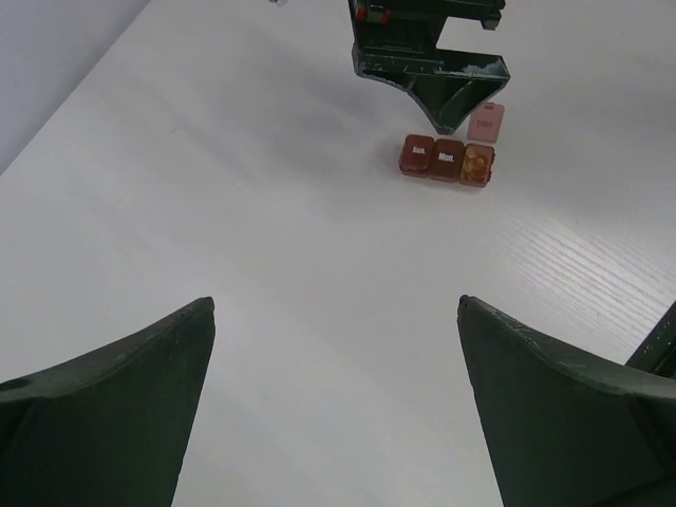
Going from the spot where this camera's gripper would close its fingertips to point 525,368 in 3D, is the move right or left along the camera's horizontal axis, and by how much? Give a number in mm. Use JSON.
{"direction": "right", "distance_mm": 43}

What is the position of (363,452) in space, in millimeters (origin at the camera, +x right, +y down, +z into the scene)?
(20, 179, 376)

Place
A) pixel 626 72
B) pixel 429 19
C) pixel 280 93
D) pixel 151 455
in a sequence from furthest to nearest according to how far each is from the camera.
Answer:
pixel 280 93 → pixel 626 72 → pixel 429 19 → pixel 151 455

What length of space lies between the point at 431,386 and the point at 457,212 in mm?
166

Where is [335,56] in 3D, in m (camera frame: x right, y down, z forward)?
(-0.007, -0.230, 0.472)

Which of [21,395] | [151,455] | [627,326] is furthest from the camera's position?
[627,326]

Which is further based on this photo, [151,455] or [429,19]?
[429,19]

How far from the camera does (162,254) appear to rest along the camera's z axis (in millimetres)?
469

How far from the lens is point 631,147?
379mm

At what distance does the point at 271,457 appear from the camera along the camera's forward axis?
1.290 ft

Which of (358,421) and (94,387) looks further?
(358,421)

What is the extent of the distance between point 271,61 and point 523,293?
382mm

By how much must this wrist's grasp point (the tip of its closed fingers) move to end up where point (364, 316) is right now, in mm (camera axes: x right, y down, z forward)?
(25, 40, 253)

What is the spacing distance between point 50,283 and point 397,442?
44.5cm

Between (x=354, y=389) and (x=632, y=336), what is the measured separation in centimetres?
24.6

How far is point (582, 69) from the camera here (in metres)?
0.405

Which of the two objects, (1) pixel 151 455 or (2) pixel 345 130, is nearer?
(1) pixel 151 455

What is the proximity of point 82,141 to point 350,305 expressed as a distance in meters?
0.420

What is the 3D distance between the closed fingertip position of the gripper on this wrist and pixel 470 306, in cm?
4.6

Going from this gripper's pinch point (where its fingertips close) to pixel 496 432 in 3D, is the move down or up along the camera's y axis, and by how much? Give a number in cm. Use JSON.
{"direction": "down", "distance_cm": 3.0}

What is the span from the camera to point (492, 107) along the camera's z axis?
36.1 centimetres

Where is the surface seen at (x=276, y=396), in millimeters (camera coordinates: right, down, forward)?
(-64, 137, 405)

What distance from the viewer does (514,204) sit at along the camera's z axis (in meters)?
0.392

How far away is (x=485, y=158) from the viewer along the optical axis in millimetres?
387

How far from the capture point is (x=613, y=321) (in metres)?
0.353

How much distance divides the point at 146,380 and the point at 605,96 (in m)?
0.461

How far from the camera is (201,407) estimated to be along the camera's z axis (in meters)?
0.420
